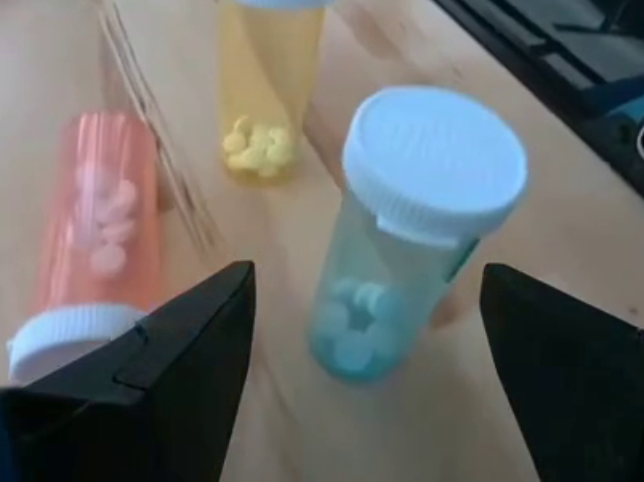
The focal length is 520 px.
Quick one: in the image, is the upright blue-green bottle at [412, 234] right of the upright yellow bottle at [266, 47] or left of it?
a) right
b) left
a)
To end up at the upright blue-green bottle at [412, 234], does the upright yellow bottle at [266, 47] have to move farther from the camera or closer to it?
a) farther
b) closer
b)
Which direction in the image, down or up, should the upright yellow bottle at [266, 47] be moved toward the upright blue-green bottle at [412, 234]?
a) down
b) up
a)
